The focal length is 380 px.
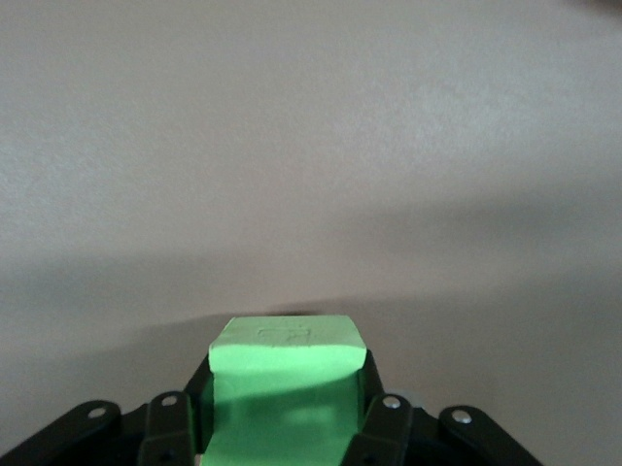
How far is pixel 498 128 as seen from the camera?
22.3cm

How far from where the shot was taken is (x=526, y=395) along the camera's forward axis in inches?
9.50

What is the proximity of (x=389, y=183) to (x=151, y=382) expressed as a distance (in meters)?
0.18

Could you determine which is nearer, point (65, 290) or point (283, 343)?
point (283, 343)

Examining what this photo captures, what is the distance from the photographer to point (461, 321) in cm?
23.2

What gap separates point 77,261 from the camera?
20.8 cm

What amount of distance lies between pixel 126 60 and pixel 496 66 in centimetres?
20.8

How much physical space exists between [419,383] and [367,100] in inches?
6.86

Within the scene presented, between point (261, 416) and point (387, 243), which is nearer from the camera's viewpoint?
point (261, 416)

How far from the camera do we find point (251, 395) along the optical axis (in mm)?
128

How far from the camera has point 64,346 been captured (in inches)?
8.34

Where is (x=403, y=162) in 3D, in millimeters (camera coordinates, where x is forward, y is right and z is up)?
(219, 52, 43)

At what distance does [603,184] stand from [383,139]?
0.14 metres

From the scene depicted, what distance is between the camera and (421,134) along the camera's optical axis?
0.22m

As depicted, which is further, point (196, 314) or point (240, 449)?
point (196, 314)

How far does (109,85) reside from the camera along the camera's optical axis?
0.20 meters

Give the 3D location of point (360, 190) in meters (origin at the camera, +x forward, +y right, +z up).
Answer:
(0.219, 0.027, 0.027)

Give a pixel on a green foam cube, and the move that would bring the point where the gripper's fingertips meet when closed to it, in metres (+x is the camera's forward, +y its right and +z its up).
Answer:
(287, 389), offset (-0.035, 0.001, 0.010)
